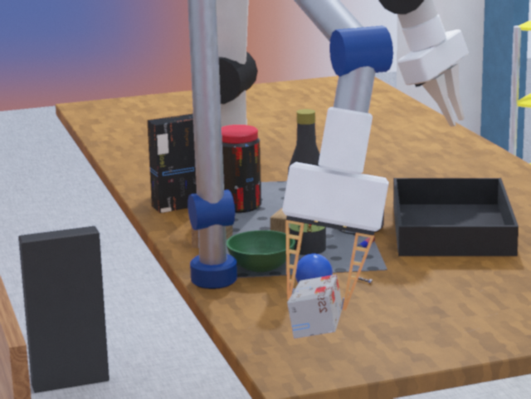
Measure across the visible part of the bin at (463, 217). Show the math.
Physical size ≈ 19.5 cm
Edges: (394, 217), (514, 217)
Size in the image = 514 − 394 = 120 px
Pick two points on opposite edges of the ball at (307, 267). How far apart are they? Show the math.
Physical size ≈ 4.9 cm
Edges: (296, 270), (328, 262)
Size in the image = √((328 − 296)² + (270 − 262)²) = 33 px
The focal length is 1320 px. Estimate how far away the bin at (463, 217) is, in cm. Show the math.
Distance from the camera = focal length × physical size / size in the image = 1320 × 19.5 / 120 = 214.5 cm
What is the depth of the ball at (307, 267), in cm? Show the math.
Distance from the camera = focal length × physical size / size in the image = 1320 × 4.9 / 33 = 196.0 cm
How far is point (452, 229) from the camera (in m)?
2.097
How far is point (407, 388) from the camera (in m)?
1.719
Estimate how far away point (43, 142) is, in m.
6.075
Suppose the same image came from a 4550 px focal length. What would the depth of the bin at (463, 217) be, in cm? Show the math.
Distance from the camera = focal length × physical size / size in the image = 4550 × 19.5 / 120 = 739.4 cm
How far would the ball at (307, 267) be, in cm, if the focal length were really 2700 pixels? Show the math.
Distance from the camera = focal length × physical size / size in the image = 2700 × 4.9 / 33 = 400.9 cm
